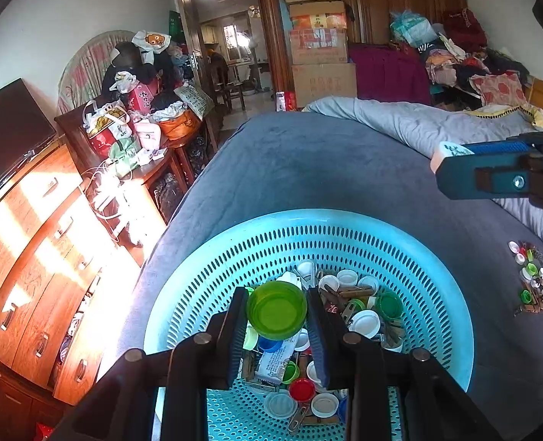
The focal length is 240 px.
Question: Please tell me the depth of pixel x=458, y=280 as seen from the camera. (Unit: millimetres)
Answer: 310 millimetres

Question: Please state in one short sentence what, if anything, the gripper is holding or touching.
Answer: The gripper is holding a green bottle cap.

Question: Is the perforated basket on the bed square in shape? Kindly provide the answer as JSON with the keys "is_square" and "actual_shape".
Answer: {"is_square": false, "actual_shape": "round"}

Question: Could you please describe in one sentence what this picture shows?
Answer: The picture shows a cluttered bedroom in which a black gripper is positioned above a perforated container of assorted small items resting on a bed with a dark grey-blue cover.

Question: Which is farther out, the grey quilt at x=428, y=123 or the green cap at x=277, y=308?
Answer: The grey quilt

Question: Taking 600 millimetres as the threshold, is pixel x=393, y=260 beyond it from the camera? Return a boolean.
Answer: False

